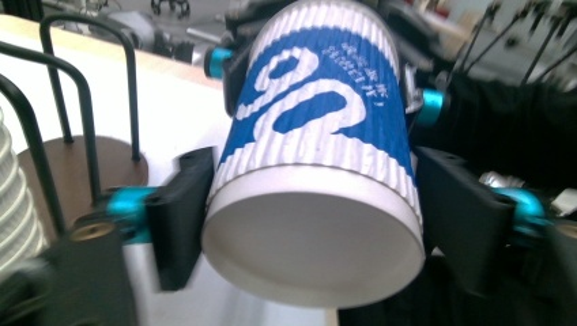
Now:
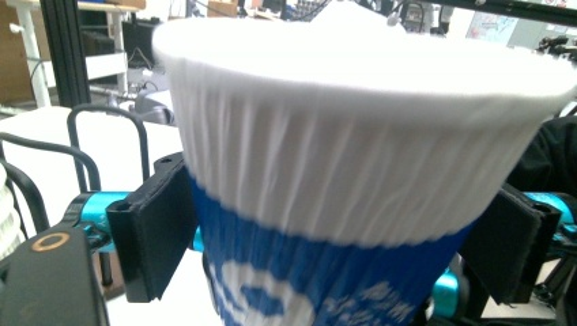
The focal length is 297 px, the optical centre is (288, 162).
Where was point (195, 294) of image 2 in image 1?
hidden
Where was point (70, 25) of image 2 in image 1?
out of view
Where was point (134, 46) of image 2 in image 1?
out of view
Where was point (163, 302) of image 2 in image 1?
hidden
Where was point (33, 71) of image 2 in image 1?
out of view
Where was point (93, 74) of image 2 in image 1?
out of view
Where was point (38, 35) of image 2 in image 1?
out of view
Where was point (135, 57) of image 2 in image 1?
out of view
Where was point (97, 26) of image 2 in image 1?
out of view
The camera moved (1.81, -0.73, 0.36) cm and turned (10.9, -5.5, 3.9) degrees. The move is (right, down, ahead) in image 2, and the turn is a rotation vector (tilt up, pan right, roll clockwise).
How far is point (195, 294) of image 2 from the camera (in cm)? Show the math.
Same point in image 1: hidden, so can't triangulate
Depth ≈ 25.2 cm
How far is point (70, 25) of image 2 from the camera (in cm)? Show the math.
Same point in image 1: out of view, so can't triangulate
Depth ≈ 107.4 cm
